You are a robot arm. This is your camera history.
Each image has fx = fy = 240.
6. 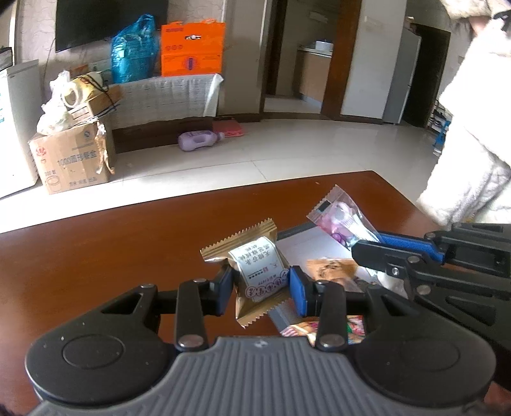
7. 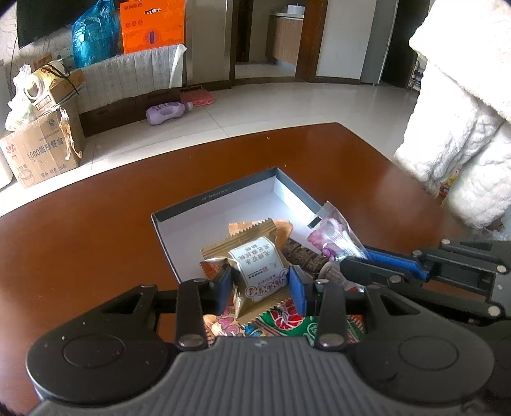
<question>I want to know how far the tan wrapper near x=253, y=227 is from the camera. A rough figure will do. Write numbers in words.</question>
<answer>sixteen centimetres</answer>
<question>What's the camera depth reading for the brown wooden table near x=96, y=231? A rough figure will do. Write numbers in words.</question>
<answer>twenty-seven centimetres</answer>
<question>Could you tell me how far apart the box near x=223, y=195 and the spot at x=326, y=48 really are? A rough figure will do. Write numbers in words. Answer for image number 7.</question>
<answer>two hundred sixty-two centimetres</answer>
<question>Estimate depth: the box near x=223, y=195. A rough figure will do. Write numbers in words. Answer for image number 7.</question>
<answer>twenty-nine centimetres</answer>
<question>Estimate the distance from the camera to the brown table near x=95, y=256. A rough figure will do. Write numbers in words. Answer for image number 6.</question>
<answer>thirty-one centimetres</answer>
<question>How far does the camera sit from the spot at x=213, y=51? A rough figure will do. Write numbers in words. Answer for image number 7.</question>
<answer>one hundred sixty-four centimetres</answer>
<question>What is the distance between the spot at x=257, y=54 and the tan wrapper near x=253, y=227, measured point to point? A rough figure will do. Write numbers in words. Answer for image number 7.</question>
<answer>three hundred sixty centimetres</answer>
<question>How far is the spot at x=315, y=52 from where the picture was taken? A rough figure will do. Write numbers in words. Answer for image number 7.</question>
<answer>two hundred seven centimetres</answer>
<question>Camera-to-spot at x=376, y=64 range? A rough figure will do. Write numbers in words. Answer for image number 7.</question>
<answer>two hundred forty-five centimetres</answer>
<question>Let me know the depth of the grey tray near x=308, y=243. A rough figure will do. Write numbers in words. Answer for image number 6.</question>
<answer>thirty-seven centimetres</answer>
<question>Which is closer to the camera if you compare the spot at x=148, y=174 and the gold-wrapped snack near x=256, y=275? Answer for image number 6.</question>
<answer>the gold-wrapped snack near x=256, y=275</answer>
